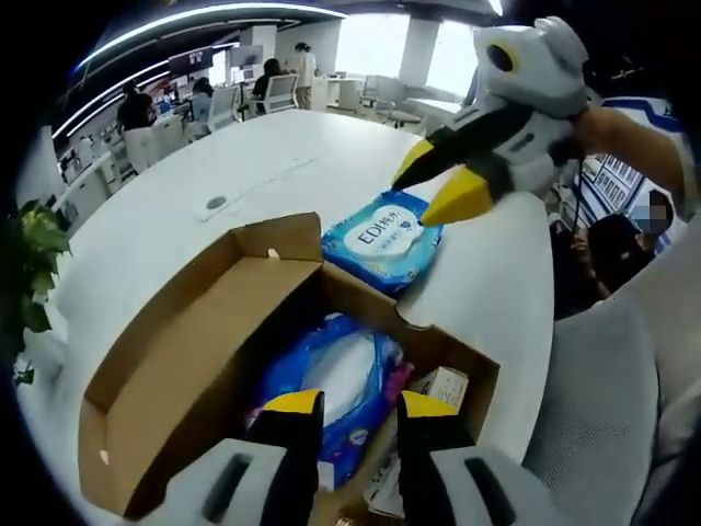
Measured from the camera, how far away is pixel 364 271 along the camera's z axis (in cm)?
23.2

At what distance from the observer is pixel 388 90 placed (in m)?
2.138

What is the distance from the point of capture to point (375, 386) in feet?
0.486

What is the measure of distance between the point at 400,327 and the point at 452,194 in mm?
98

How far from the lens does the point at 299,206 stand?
0.351 m

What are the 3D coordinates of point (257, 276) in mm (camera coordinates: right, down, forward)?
(-93, -9, 192)

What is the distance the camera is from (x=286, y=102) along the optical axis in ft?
6.726

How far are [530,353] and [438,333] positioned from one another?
20.4 centimetres

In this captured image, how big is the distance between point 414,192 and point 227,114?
99.29 inches

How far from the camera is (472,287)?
0.954 feet

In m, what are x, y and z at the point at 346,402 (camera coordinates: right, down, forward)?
(-0.010, 0.079, 0.143)

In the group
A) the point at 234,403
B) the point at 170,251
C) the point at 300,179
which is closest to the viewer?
the point at 234,403

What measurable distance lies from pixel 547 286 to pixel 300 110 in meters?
1.151

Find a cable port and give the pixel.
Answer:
(216, 203)

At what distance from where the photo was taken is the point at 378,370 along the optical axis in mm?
154

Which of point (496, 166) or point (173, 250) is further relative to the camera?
point (173, 250)

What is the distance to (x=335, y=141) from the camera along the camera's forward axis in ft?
1.796

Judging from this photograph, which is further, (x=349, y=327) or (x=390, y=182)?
(x=390, y=182)
